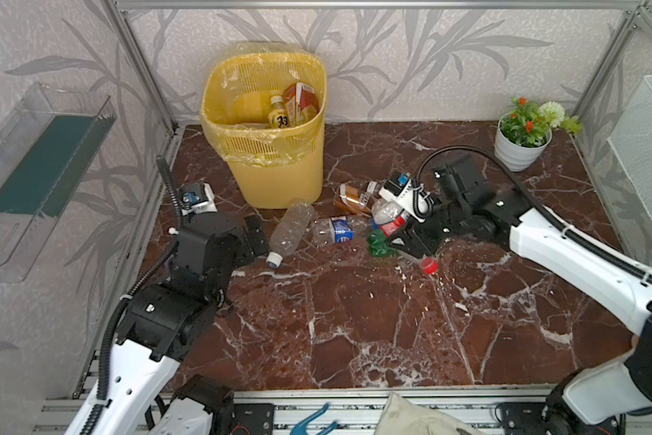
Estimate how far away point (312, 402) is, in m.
0.79
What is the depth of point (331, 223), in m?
0.97
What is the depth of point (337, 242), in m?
0.97
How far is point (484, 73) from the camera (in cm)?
115.3
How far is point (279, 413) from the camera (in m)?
0.78
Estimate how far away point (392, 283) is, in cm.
92.8
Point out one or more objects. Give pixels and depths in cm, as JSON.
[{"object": "white pot with flowers", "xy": [522, 134], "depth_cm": 105.2}, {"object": "clear crushed bottle white cap", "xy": [291, 230], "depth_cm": 95.1}]
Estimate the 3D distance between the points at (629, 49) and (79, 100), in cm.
126.0
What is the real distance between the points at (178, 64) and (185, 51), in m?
0.05
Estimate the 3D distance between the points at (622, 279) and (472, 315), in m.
0.46
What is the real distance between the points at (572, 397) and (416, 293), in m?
0.35
